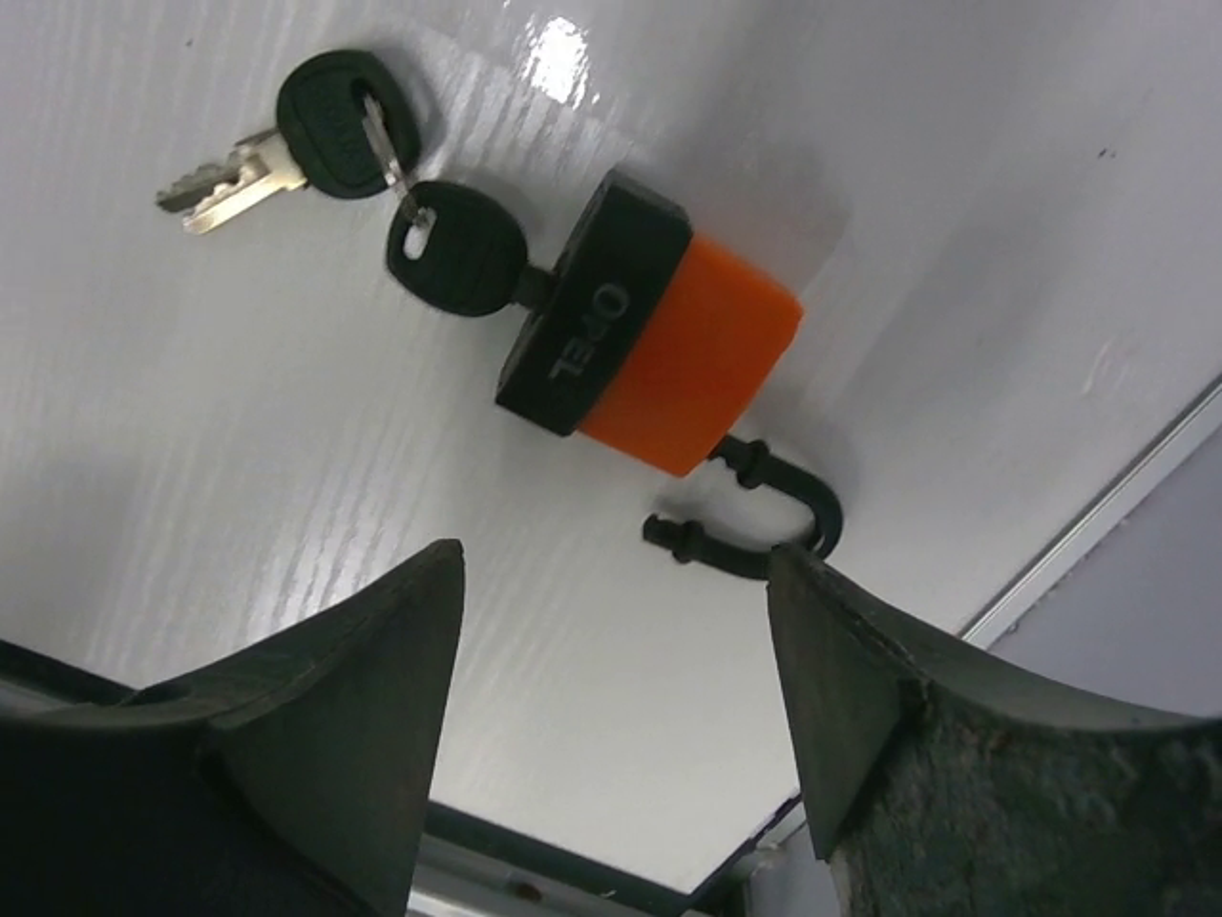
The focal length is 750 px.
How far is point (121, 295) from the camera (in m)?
0.156
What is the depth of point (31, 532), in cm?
18.7
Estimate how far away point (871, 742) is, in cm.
8.8
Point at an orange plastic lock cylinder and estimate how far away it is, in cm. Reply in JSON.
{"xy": [722, 323], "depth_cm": 13.2}
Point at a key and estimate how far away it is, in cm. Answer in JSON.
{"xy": [329, 100], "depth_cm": 12.9}
